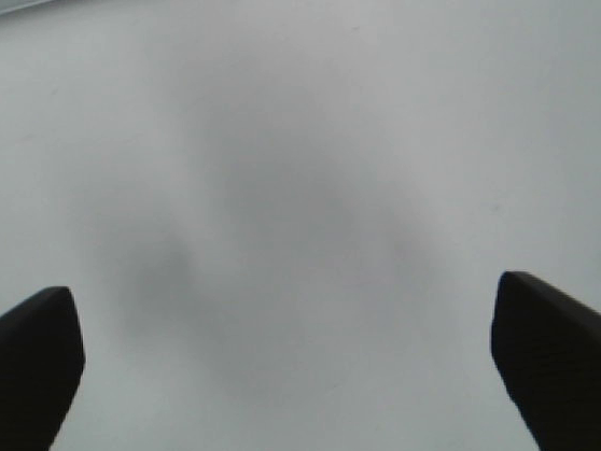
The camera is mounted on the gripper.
From where this photo was taken, how far away is the spot at 255,235?
A. 42.3 cm B. 26.0 cm

B

From where this photo was taken, how far away is the spot at 469,382?
A. 27.1 cm B. 8.2 cm C. 14.9 cm

A

From where this photo was taken, how far away is the spot at 386,0?
A. 14.3 cm B. 27.8 cm

B

From where this photo was taken, how far away is the spot at 361,187?
A. 281.0 cm B. 26.9 cm C. 58.8 cm D. 128.6 cm

B

From where this photo was taken, how far away is the spot at 319,102?
A. 48.0 cm B. 26.9 cm C. 85.8 cm

B

